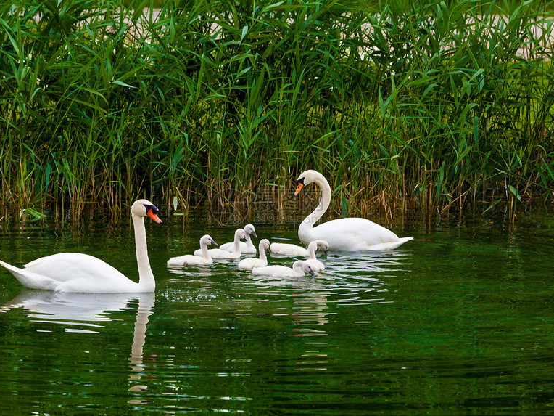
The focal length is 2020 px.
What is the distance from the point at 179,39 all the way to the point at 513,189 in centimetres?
391

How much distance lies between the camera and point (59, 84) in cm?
2183

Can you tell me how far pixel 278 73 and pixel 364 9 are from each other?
1.46 meters

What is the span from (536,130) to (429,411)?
1385cm

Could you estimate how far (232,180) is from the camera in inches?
915

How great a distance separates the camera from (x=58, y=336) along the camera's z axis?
12494 millimetres

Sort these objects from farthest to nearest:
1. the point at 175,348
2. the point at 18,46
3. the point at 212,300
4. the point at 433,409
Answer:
the point at 18,46, the point at 212,300, the point at 175,348, the point at 433,409

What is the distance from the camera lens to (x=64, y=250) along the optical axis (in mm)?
18366

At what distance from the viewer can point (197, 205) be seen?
24.0 m

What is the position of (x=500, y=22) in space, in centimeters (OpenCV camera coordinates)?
(273, -225, 2459)

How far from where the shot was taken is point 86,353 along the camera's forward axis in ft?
38.3

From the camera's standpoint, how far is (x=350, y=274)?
1710 cm

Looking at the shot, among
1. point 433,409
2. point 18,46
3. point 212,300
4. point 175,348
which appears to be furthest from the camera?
point 18,46

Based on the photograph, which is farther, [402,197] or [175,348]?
[402,197]

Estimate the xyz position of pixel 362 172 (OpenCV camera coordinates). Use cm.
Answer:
(96, -40, 2265)

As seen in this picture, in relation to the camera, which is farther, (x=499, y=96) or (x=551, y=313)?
(x=499, y=96)

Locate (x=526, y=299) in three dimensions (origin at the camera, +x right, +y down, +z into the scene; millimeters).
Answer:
(1825, 669, 14782)

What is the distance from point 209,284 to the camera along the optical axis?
1594 cm

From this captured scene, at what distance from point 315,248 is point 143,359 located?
6.57m

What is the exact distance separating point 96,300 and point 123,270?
206cm

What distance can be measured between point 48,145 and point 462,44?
4663 mm

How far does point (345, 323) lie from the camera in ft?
43.5

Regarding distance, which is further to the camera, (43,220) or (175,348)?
(43,220)
